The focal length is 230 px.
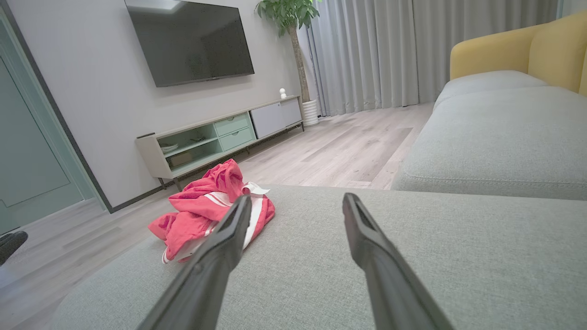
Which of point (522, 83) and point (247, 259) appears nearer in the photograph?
point (247, 259)

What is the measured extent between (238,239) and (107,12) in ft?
8.268

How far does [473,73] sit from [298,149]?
70.80 inches

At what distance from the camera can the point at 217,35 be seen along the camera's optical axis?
231.4 centimetres

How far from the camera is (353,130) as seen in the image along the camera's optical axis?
2.554 m

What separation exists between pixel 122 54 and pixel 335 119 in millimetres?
2635

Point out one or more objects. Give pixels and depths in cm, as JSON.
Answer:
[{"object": "television", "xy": [191, 41], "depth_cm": 210.8}]

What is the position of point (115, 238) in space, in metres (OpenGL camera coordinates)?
(-1.125, -0.345, -1.402)

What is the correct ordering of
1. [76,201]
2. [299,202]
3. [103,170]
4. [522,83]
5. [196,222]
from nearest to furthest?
[196,222] < [299,202] < [522,83] < [103,170] < [76,201]

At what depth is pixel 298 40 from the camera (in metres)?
3.406

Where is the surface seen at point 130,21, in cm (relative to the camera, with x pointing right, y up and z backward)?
(-134.4, 134.2, -178.8)

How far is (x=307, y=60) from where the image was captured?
12.089 feet

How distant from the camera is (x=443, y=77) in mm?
2863

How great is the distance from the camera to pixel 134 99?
73.80 inches

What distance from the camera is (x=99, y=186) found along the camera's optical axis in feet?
5.705

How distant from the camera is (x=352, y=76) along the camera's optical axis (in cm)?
350.2

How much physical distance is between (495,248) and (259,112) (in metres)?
2.481
